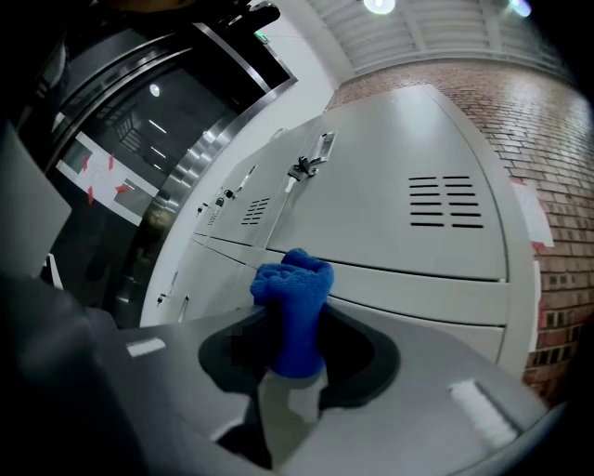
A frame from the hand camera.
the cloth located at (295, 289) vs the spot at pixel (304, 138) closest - the cloth located at (295, 289)
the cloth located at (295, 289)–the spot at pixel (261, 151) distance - 595 mm
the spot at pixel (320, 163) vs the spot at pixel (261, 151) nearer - the spot at pixel (320, 163)
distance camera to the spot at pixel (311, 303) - 89 mm
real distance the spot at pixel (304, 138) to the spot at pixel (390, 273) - 363 mm
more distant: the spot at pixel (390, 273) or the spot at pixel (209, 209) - the spot at pixel (209, 209)
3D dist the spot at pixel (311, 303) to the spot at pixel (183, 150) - 1065 mm
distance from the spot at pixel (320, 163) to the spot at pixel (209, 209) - 583 mm
